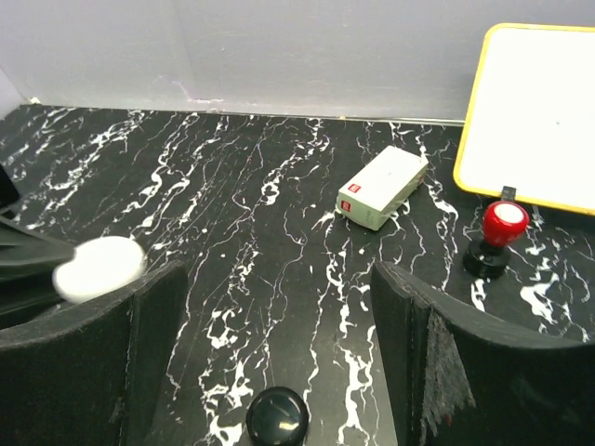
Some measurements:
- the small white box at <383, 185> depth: 0.416 meters.
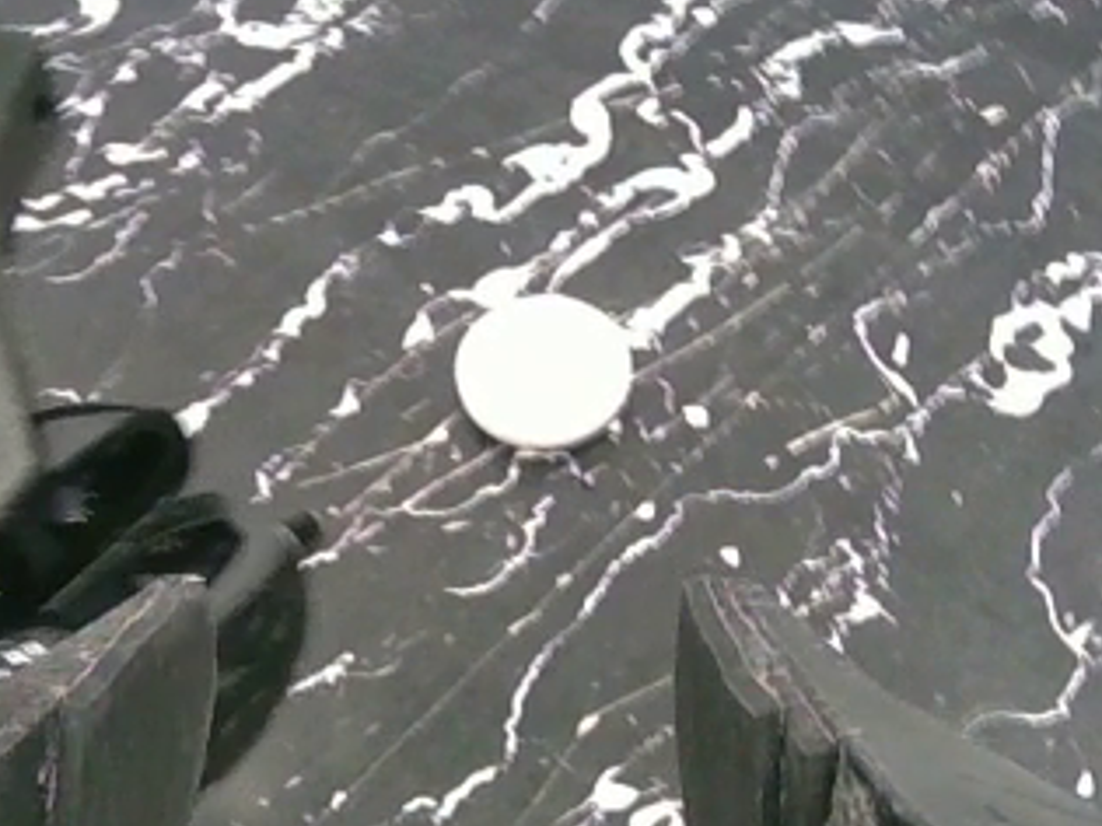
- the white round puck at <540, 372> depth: 0.391 meters.
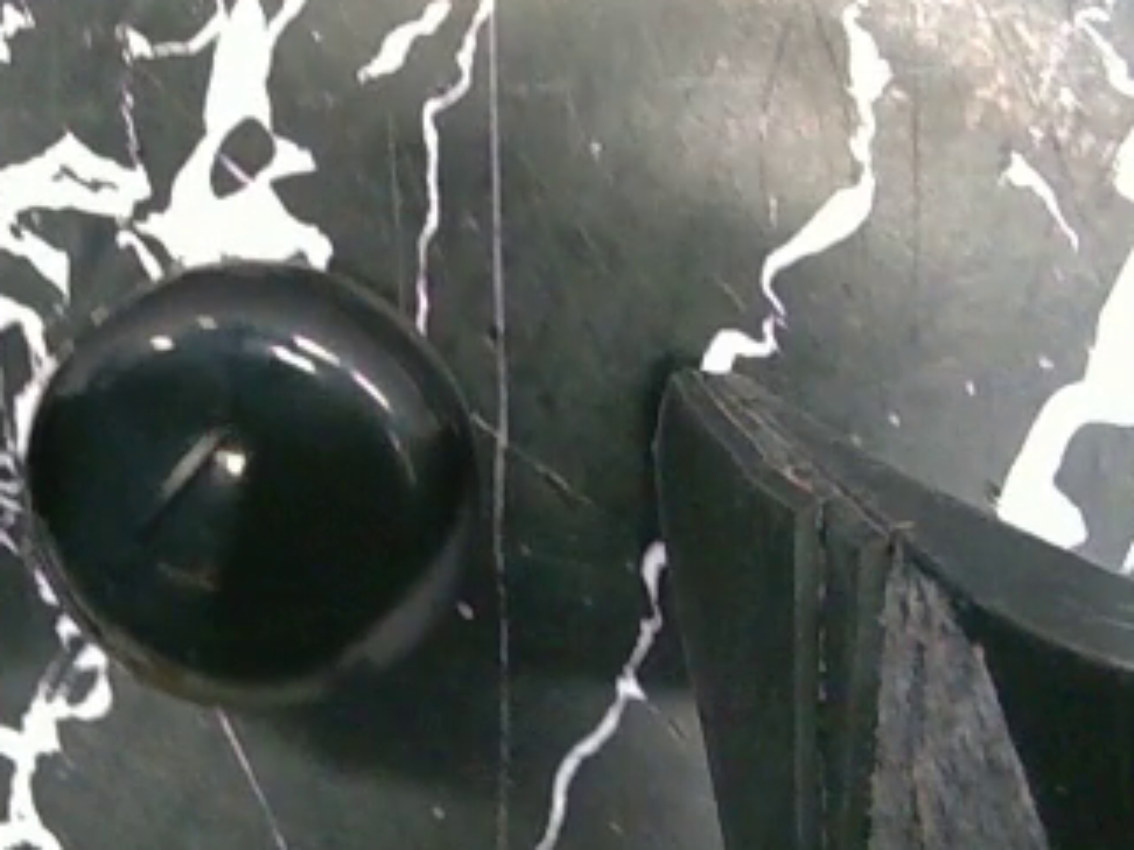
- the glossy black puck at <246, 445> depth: 0.139 meters.
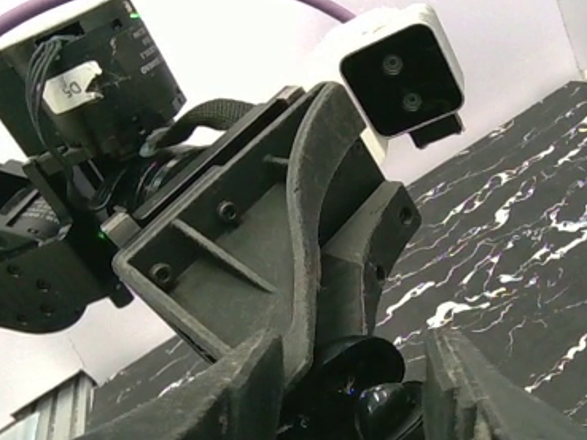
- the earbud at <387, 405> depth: 0.147 meters.
